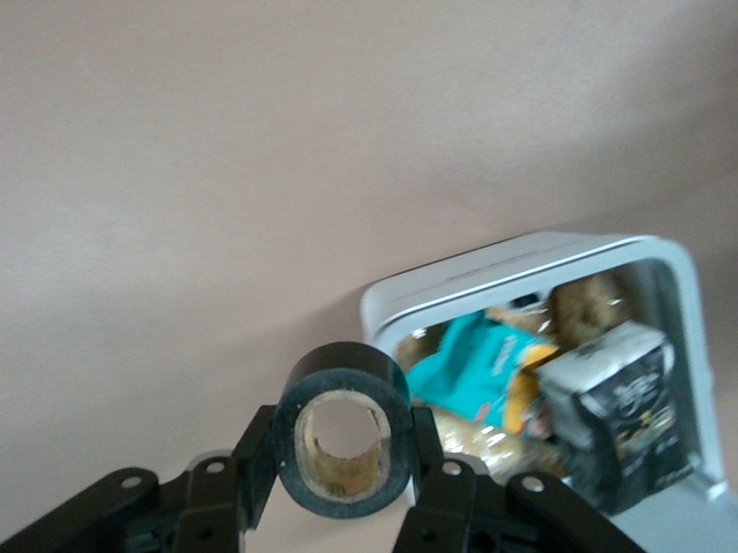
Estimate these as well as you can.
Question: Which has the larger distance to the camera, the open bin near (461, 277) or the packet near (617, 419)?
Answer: the open bin

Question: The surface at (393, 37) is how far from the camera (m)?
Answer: 0.277 m

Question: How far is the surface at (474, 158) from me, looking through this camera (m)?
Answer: 0.292 m

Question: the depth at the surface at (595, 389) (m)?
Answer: 0.185 m

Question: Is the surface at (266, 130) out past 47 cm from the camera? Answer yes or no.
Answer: no

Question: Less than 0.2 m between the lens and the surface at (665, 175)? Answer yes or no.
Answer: no

